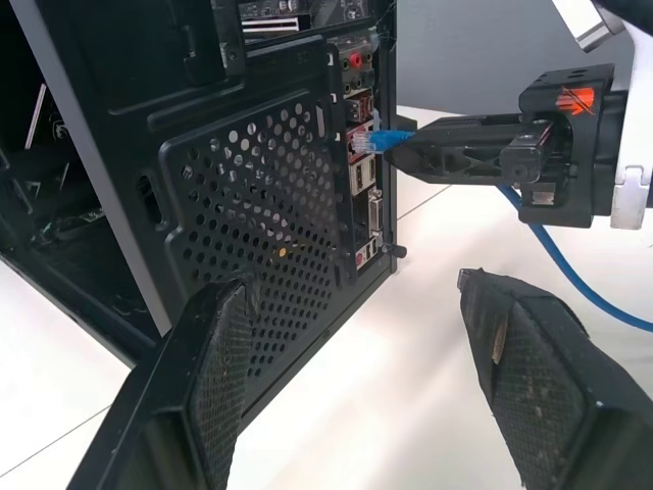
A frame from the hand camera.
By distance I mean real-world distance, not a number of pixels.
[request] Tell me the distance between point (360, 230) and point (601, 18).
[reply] About 6.4 inches.
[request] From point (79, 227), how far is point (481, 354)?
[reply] About 16.4 inches.
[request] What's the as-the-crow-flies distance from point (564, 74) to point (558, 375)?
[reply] About 5.9 inches.
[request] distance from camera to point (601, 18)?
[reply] About 5.4 inches.
